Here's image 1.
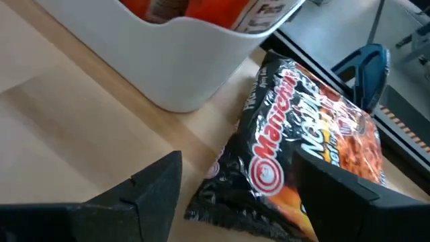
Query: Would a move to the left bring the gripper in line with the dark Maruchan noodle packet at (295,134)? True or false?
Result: false
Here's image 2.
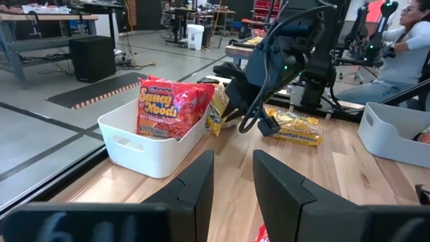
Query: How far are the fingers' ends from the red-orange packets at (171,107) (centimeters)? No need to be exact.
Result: It measures 34 cm.
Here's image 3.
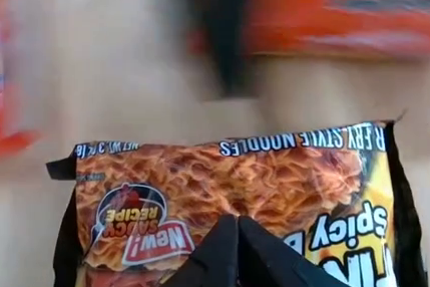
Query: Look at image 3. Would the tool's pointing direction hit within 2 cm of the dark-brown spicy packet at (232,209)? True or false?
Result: true
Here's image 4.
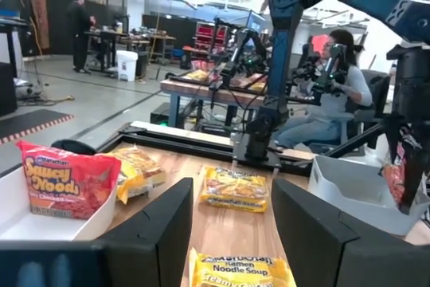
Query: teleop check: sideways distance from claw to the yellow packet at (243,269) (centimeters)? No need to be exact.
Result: Looks like 3 cm to the right.
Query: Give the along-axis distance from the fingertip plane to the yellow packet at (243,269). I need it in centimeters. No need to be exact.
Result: Around 16 cm to go.
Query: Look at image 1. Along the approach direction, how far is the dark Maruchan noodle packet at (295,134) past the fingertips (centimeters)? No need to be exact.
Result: 3 cm along the approach axis.
